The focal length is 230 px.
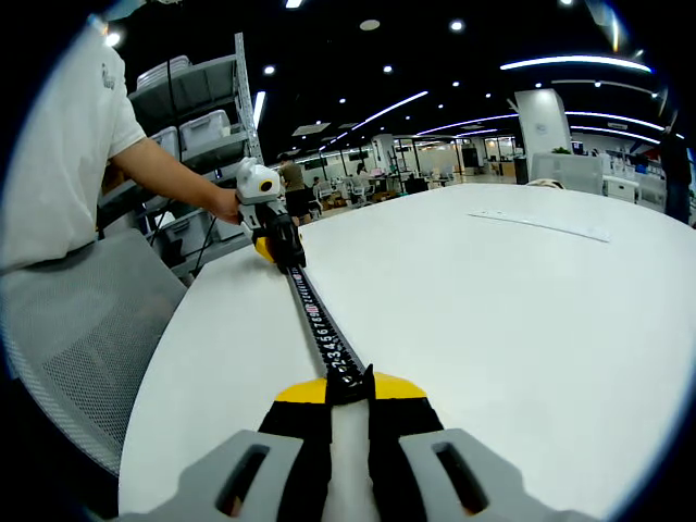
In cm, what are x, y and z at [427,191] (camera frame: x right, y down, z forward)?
(31.0, -31.3, 86.6)

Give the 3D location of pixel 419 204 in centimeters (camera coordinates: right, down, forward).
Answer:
(19.5, -18.4, 62.7)

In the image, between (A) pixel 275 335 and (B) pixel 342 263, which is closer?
(A) pixel 275 335

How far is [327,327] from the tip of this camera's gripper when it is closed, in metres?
0.056

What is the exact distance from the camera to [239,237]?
1.165 metres

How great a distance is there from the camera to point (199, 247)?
1.166 metres

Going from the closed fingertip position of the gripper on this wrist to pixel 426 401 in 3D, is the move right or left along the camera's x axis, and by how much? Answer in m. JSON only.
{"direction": "right", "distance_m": 0.026}

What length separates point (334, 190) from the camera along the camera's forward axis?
5.567m

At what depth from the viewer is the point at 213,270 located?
19.54 inches

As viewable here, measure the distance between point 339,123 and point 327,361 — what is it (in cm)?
607.4

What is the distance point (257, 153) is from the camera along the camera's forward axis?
3.180 ft

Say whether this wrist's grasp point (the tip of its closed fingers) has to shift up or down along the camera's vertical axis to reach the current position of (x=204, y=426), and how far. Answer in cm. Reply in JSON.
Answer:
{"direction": "down", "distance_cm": 4.4}

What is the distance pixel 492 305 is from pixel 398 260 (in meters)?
0.146

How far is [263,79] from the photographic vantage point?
2.335m

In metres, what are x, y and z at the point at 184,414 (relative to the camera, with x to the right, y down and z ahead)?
(-0.124, 0.109, 0.110)

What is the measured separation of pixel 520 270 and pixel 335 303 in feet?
0.646

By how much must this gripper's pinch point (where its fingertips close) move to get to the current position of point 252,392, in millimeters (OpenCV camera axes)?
(-73, 24, 8)

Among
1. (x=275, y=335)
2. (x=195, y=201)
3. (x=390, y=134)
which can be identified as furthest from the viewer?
(x=390, y=134)

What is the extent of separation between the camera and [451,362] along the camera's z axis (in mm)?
124

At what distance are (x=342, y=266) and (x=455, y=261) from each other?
5.81 inches

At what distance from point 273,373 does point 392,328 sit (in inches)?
3.76

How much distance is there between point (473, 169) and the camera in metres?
5.003

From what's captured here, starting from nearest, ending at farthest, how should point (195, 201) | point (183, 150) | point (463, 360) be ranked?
point (463, 360)
point (195, 201)
point (183, 150)

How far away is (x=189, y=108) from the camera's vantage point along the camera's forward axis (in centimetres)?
105.3

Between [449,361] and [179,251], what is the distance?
4.539 ft

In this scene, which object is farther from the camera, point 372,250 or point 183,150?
point 183,150

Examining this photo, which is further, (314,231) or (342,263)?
(314,231)
